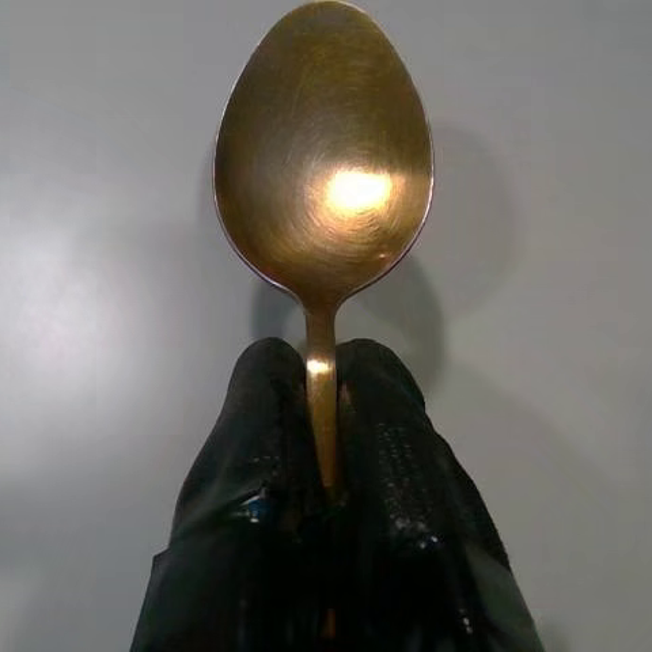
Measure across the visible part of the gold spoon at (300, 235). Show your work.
True size ≈ 3.7 cm
Opposite edges: (218, 208), (393, 267)
Apparent size = √((393 − 218)² + (267 − 208)²) = 185 px
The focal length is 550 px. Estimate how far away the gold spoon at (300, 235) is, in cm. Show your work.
Distance = focal length × true size ÷ apparent size = 550 × 3.7 ÷ 185 = 11.0 cm
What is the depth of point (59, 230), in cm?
14.3
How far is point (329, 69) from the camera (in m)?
0.112
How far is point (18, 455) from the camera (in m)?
0.127
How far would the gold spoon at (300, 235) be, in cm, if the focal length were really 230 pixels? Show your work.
Distance = focal length × true size ÷ apparent size = 230 × 3.7 ÷ 185 = 4.6 cm
